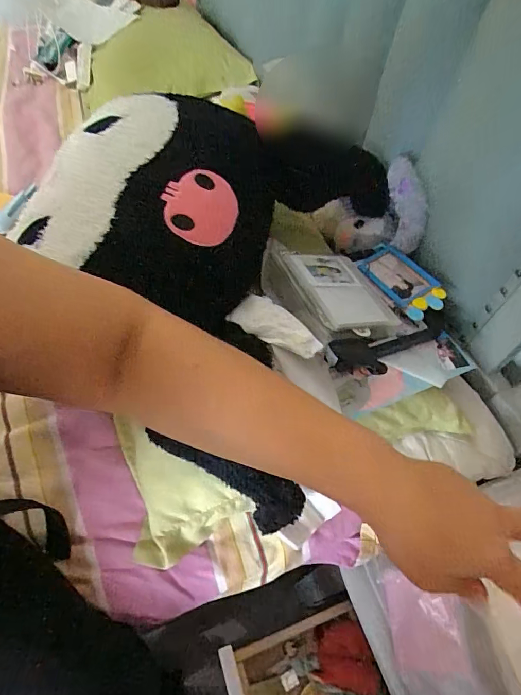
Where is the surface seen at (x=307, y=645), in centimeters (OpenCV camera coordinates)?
(6.8, 43.3, 59.1)

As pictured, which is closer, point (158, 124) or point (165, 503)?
point (165, 503)

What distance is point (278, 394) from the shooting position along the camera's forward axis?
26.8 centimetres

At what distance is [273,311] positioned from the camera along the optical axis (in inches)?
19.56

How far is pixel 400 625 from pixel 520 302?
0.434m

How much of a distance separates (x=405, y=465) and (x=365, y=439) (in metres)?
0.030

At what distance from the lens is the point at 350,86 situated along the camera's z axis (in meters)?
0.398

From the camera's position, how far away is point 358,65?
13.94 inches

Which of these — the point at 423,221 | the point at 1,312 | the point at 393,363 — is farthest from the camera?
the point at 423,221

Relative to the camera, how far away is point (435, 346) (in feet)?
1.831

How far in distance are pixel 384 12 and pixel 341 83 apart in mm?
99

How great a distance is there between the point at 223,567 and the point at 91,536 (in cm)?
16.0

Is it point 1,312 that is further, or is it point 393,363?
point 393,363

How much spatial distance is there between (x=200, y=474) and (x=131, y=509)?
0.334 ft

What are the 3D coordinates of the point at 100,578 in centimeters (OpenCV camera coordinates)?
(-18.1, 26.2, 46.2)

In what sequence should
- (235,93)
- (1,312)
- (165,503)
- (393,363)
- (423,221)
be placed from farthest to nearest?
(235,93) → (423,221) → (393,363) → (165,503) → (1,312)

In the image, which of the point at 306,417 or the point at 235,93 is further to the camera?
the point at 235,93

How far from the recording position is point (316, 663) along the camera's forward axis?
1.894 feet

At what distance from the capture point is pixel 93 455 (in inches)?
21.06

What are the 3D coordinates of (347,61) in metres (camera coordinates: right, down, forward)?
(0.073, -0.238, 0.338)

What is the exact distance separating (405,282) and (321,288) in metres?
0.165

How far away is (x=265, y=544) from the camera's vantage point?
493mm

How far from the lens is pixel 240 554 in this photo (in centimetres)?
49.2
